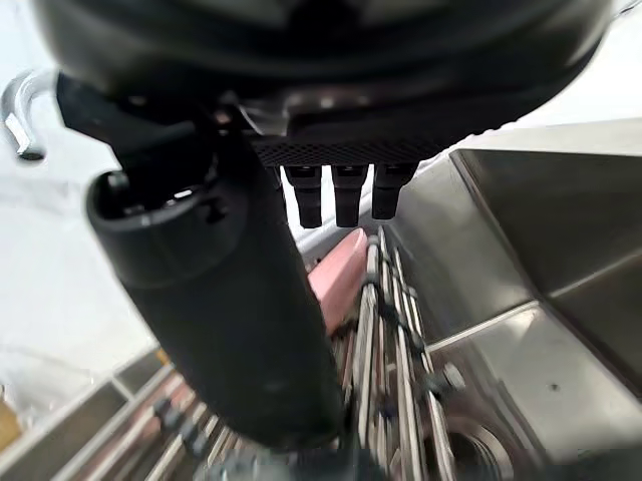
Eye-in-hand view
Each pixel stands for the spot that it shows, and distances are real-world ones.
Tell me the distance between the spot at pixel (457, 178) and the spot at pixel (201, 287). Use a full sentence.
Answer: The spot at pixel (201, 287) lies at a distance from the spot at pixel (457, 178) of about 33.2 centimeters.
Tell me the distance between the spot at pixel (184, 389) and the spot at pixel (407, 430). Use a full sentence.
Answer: The spot at pixel (407, 430) lies at a distance from the spot at pixel (184, 389) of about 20.5 centimeters.
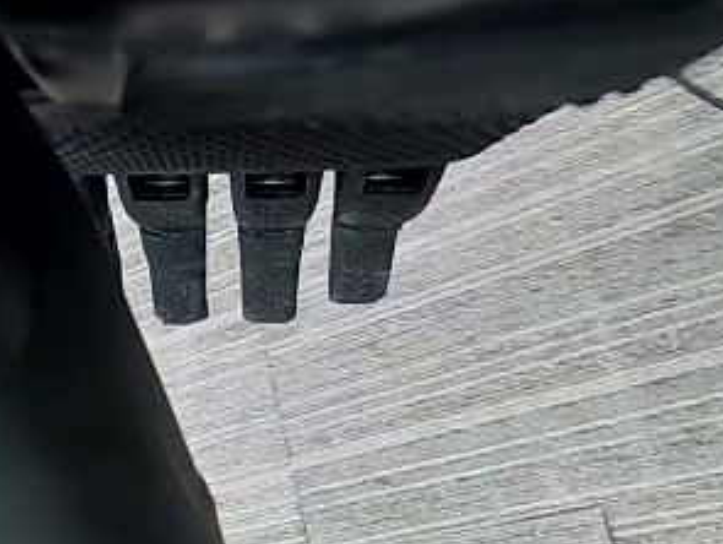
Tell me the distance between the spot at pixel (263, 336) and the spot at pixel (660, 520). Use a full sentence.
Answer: The spot at pixel (660, 520) lies at a distance from the spot at pixel (263, 336) of about 35.0 centimeters.
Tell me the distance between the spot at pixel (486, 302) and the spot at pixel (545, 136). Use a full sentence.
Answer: The spot at pixel (545, 136) lies at a distance from the spot at pixel (486, 302) of about 14.1 centimeters.
